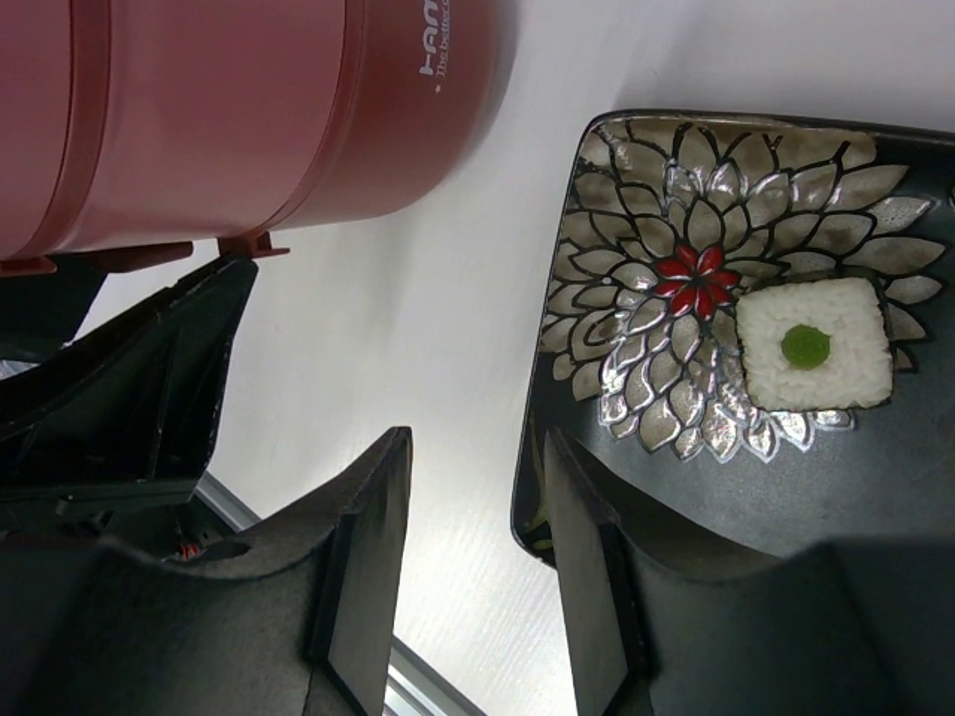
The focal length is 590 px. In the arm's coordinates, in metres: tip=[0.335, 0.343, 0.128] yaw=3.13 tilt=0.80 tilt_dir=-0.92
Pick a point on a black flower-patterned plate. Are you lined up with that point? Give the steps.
Black flower-patterned plate: pixel (691, 208)
Spot straight below the gripper: (616, 355)
Gap right in the picture: about 0.025 m
Gap up in the picture: about 0.057 m
Picture right, in the arm's axes = (cos(yaw), sin(yaw)) = (cos(3.13), sin(3.13)) = (-1.000, 0.012)
Picture up, in the arm's axes = (-sin(yaw), cos(yaw)) = (-0.012, -1.000)
Move = gap right * picture right + gap up * picture up = 0.025 * (-1.000, 0.012) + 0.057 * (-0.012, -1.000) = (-0.026, -0.057) m
New position = tip + move = (0.335, 0.343) + (-0.026, -0.057) = (0.309, 0.286) m
Length of the move = sqrt((-0.026)^2 + (-0.057)^2) = 0.063 m
Lined up (within 0.02 m)? 0.063 >= 0.02, so no
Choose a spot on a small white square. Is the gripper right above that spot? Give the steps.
Small white square: pixel (840, 306)
Spot straight below the gripper: (616, 355)
Gap right in the picture: about 0.075 m
Gap up in the picture: about 0.030 m
Picture right, in the arm's axes = (cos(yaw), sin(yaw)) = (cos(3.13), sin(3.13)) = (-1.000, 0.012)
Picture up, in the arm's axes = (-sin(yaw), cos(yaw)) = (-0.012, -1.000)
Move = gap right * picture right + gap up * picture up = 0.075 * (-1.000, 0.012) + 0.030 * (-0.012, -1.000) = (-0.075, -0.029) m
New position = tip + move = (0.335, 0.343) + (-0.075, -0.029) = (0.260, 0.314) m
Length of the move = sqrt((-0.075)^2 + (-0.029)^2) = 0.080 m
Lined up (within 0.02 m)? 0.080 >= 0.02, so no
